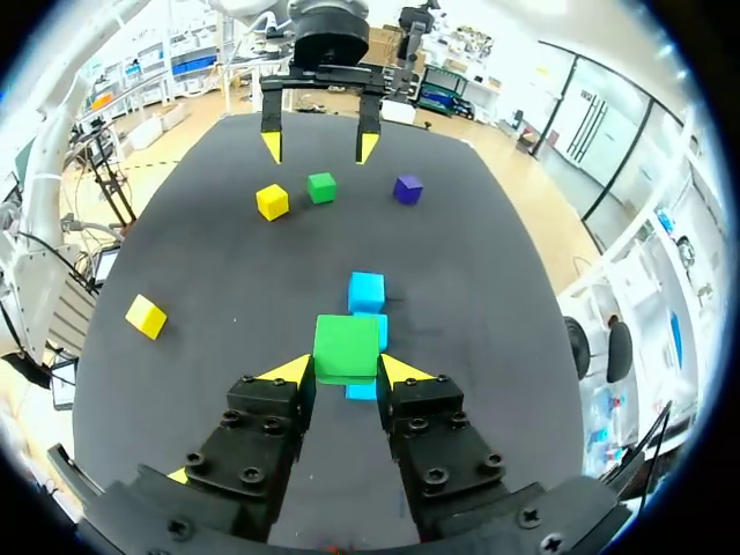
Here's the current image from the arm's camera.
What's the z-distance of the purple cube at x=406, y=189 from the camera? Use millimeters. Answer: Somewhere near 335 mm.
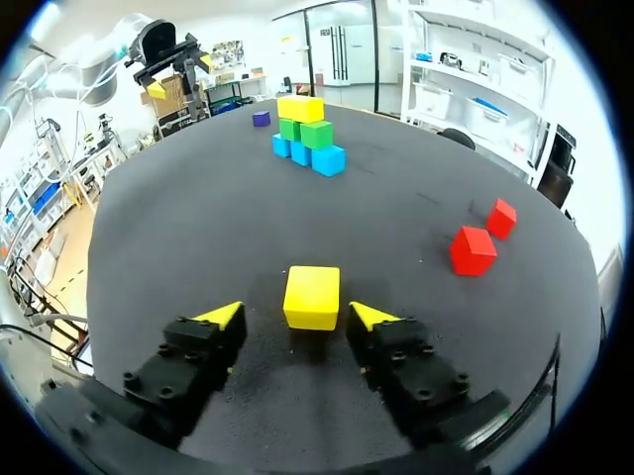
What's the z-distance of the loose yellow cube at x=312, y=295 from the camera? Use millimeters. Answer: Somewhere near 107 mm.
